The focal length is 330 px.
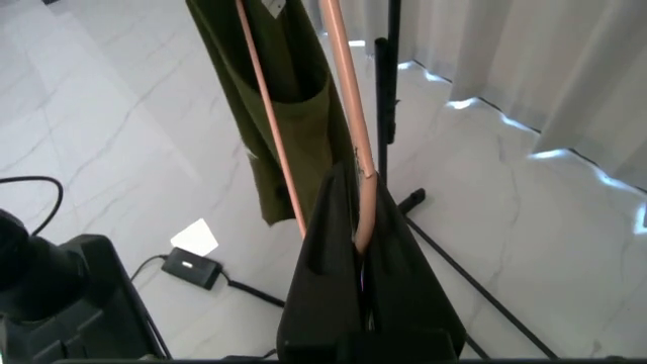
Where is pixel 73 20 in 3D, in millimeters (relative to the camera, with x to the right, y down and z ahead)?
(-1785, -1165, 2332)

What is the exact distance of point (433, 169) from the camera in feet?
4.297

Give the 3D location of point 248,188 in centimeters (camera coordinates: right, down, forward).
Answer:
(-30.4, 2.5, 136.5)

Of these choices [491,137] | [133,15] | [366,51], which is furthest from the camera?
[133,15]

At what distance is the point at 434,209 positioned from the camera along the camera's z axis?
1.212 metres

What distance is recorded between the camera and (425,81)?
1.579 m

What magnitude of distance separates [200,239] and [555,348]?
1.200 meters

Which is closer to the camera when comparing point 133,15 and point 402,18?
point 402,18

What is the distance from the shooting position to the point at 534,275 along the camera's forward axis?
3.395ft

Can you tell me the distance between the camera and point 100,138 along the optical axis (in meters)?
1.616

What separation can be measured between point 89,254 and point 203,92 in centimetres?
144.9

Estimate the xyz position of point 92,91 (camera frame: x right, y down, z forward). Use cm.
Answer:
(-129.2, -51.4, 183.3)

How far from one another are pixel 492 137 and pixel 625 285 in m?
0.655

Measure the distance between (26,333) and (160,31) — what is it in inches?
86.76

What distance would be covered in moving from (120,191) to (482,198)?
148.2 cm

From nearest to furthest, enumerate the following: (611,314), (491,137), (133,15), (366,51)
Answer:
(611,314) < (491,137) < (366,51) < (133,15)

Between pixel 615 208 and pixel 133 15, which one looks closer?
pixel 615 208

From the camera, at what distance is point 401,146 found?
1394 millimetres

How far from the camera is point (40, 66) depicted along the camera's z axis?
2.040 meters

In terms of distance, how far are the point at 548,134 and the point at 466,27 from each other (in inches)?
19.57

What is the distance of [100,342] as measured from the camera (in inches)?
14.89

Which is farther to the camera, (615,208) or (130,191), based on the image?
(130,191)

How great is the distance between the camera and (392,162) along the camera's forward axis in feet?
4.459
